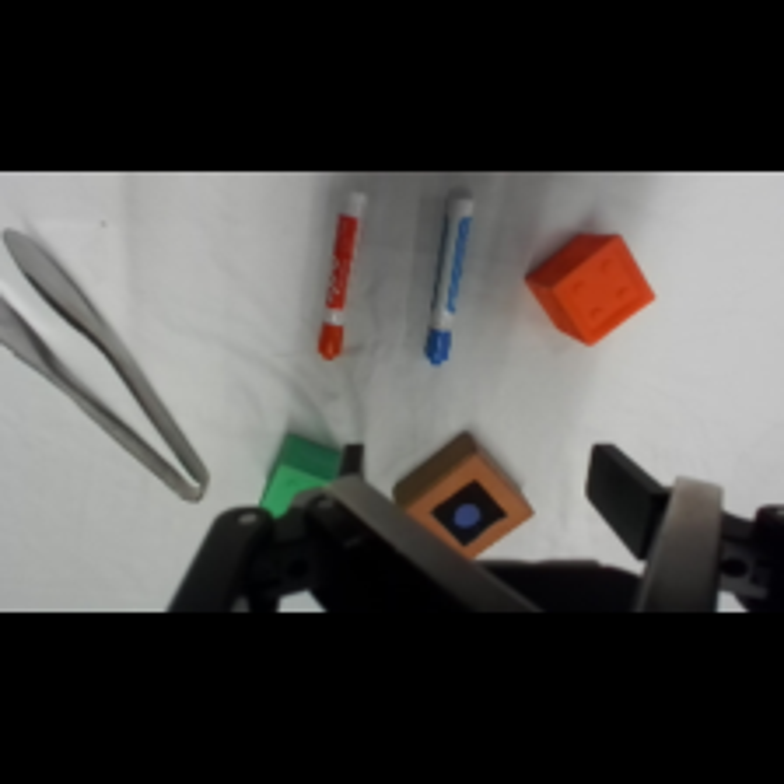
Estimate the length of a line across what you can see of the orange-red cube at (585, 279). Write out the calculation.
Physical size: about 7.5 cm
Endpoints: (560, 245), (619, 324)
Size in pixels = sqrt((619 - 560)^2 + (324 - 245)^2) = 99 px
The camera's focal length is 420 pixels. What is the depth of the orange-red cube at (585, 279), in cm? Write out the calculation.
Depth = focal length * physical size / size in pixels = 420 * 7.5 / 99 = 31.8 cm
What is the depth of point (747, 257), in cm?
34.7
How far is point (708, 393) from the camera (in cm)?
39.0
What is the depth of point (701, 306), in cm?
35.9
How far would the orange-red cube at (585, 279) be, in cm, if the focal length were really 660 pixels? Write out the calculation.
Depth = focal length * physical size / size in pixels = 660 * 7.5 / 99 = 50.0 cm
